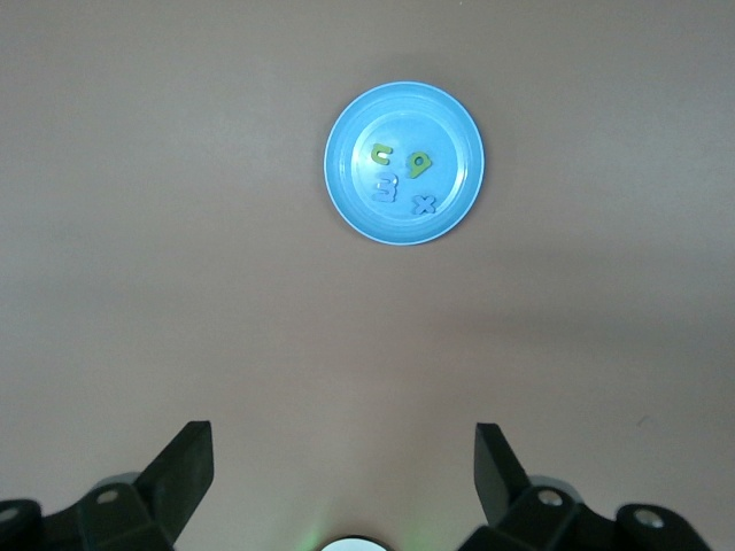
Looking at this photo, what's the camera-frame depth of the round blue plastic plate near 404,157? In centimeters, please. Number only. 57.2
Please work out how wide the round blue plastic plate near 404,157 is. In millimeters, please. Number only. 198
